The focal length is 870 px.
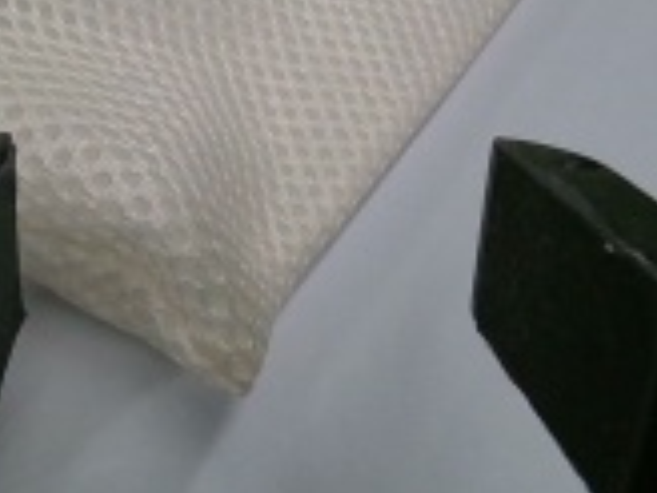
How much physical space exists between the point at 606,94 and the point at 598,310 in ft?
0.455

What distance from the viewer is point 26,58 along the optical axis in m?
0.134

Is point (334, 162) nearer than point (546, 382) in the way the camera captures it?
No

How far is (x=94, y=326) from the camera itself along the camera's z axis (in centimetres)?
13.4

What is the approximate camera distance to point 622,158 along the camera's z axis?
0.688 feet

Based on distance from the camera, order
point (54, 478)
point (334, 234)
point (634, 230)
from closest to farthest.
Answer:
point (634, 230)
point (54, 478)
point (334, 234)

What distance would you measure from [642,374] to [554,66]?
0.140m

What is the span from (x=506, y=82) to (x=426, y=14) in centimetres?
2.4

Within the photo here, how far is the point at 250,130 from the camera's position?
0.509ft

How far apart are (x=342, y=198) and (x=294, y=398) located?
39 millimetres

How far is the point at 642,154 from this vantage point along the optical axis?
213mm

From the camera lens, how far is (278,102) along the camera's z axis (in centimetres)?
16.2

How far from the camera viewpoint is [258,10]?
166 mm

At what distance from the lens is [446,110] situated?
0.613 ft

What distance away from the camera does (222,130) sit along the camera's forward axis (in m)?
0.149

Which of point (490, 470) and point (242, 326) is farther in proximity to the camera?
point (490, 470)

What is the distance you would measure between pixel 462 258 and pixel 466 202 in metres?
0.012

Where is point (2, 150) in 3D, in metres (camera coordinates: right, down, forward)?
(-0.036, -0.011, 0.092)

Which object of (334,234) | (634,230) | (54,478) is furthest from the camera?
(334,234)

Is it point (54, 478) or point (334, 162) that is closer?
point (54, 478)

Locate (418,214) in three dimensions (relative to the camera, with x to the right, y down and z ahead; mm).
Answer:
(16, -6, 175)

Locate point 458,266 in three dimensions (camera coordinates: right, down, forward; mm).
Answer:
(24, 4, 175)

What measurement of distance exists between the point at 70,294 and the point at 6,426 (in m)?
0.022
